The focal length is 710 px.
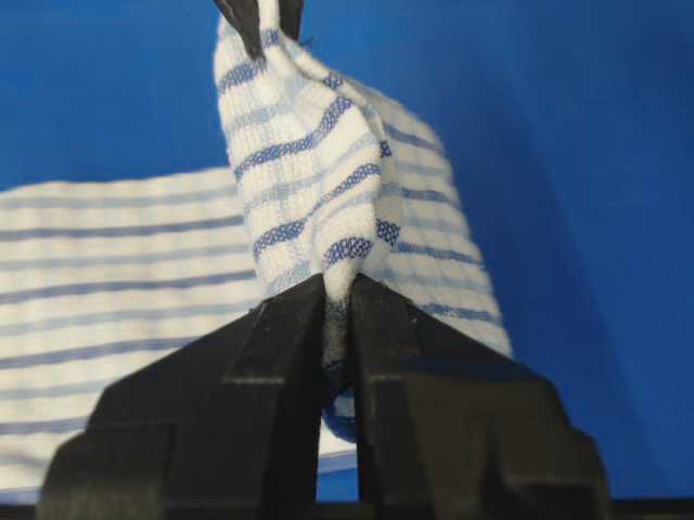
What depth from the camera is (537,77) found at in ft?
1.075

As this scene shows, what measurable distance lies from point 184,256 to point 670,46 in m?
0.246

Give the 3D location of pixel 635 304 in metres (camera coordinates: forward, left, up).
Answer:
(0.282, -0.117, -0.014)

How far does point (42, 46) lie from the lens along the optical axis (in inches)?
13.29

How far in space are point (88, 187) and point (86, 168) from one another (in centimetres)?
1.2

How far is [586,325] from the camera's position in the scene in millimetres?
279

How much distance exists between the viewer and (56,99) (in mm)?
325

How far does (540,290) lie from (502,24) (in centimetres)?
14.0

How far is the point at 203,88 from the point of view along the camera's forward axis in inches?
12.85

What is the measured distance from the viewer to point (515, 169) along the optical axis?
1.012ft

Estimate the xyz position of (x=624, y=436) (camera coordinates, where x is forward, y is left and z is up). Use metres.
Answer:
(0.261, -0.105, -0.062)

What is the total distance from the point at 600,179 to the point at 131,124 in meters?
0.209

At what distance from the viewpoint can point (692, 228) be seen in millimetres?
294

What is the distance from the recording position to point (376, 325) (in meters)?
0.111

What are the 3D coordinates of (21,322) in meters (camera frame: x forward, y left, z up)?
(0.277, 0.126, -0.020)

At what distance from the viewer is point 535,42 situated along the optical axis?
0.336 metres

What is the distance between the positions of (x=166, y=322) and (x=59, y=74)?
14.1cm

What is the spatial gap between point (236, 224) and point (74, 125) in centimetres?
9.6
